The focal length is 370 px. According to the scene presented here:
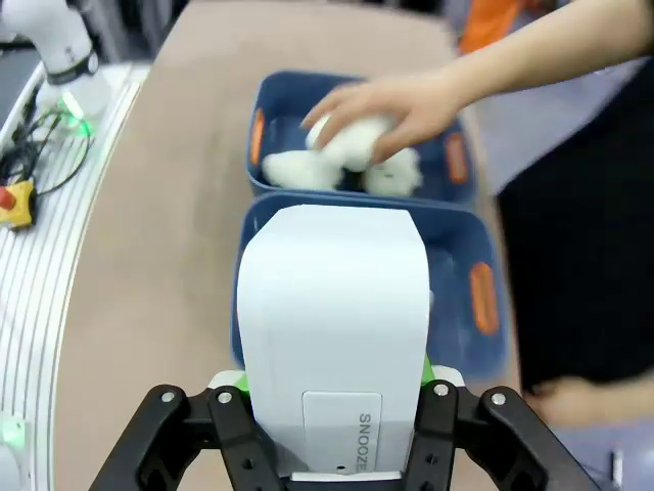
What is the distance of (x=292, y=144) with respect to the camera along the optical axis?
1.746 ft

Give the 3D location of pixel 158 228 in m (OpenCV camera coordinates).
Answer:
(-0.225, -0.032, 0.460)

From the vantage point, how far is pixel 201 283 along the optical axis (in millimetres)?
436

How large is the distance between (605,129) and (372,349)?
46.4 centimetres

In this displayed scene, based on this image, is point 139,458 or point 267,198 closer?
point 139,458

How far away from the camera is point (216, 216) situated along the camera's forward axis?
476mm

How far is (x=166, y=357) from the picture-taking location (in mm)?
393

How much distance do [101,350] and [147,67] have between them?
790 mm

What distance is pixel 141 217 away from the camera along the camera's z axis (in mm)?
464

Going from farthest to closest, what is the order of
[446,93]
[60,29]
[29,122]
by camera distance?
[29,122] > [60,29] > [446,93]

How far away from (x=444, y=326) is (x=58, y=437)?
0.504 m

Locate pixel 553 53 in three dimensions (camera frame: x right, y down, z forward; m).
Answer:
(0.248, -0.219, 0.312)

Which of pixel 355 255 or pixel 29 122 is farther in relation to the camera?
pixel 29 122

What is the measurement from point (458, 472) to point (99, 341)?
46.0 cm

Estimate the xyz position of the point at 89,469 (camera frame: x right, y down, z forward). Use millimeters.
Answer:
(-280, 254, 317)

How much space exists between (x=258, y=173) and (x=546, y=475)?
1.433ft

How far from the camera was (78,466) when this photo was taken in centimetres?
31.5

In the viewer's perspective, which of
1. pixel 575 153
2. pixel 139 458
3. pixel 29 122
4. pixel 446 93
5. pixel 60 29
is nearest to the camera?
pixel 139 458

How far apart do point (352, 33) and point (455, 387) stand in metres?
0.763

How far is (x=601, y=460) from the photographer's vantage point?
113.4 cm

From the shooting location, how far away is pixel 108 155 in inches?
26.78

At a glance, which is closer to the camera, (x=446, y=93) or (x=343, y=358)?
(x=343, y=358)

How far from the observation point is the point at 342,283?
8.6 centimetres
